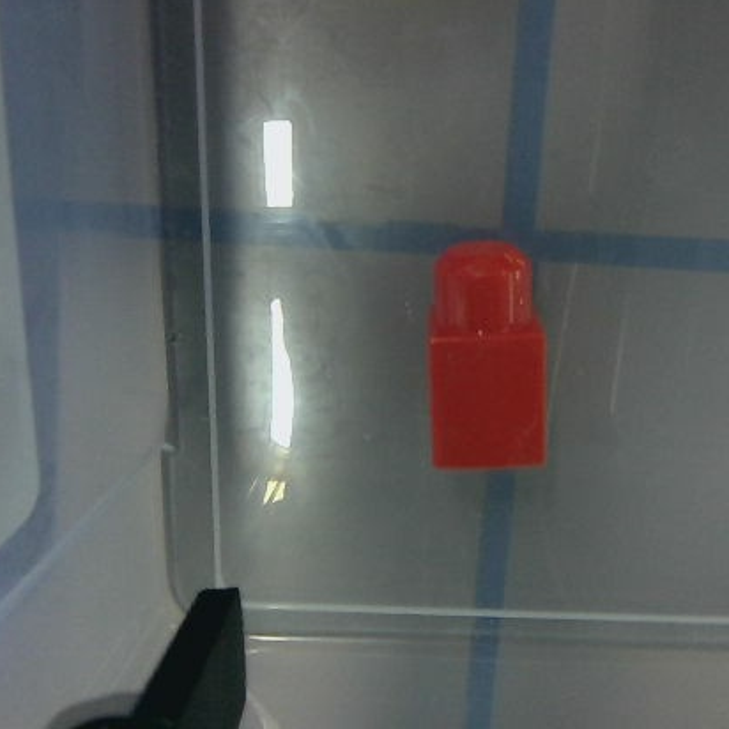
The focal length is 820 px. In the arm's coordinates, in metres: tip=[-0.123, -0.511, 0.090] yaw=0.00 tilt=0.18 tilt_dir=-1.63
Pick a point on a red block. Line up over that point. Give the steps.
Red block: at (487, 358)
Where the gripper would land: (471, 443)
Gap right in the image: about 0.004 m
Gap up in the image: about 0.024 m
Image right, in the arm's axes = (cos(yaw), sin(yaw)) = (cos(0.00), sin(0.00)) = (1.000, 0.000)
Image up, in the arm's axes = (-sin(yaw), cos(yaw)) = (0.000, 1.000)
Move = gap right * image right + gap up * image up = 0.004 * (1.000, 0.000) + 0.024 * (0.000, 1.000) = (0.004, 0.024) m
Goal = tip + move = (-0.123, -0.511) + (0.004, 0.024) = (-0.119, -0.487) m
Distance to move = sqrt(0.004^2 + 0.024^2) = 0.024 m
Lined up before moving (within 0.02 m)? 0.024 >= 0.02, so no
